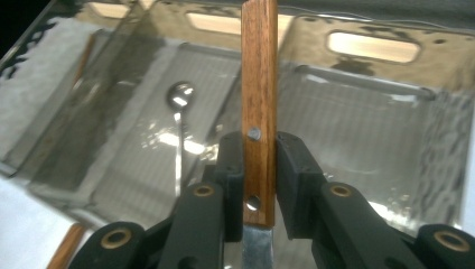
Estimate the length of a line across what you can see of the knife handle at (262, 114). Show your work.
Physical size ≈ 1.2 cm
Edge pixels: (242, 114), (276, 114)
Apparent size = 276 − 242 = 34 px
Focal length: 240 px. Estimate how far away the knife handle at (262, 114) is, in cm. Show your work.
Distance from the camera = focal length × physical size ÷ apparent size = 240 × 1.2 ÷ 34 = 8.5 cm
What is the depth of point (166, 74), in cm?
35.1
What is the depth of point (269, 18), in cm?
8.7
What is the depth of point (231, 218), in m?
0.071
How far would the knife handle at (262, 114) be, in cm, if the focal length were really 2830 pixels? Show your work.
Distance from the camera = focal length × physical size ÷ apparent size = 2830 × 1.2 ÷ 34 = 99.9 cm
